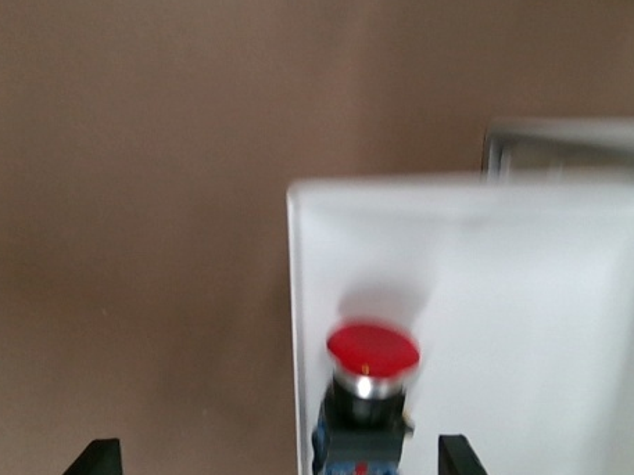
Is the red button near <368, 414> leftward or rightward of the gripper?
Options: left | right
right

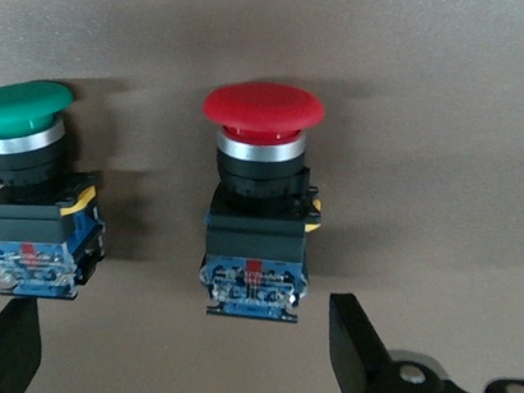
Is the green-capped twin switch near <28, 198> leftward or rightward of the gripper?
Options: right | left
left

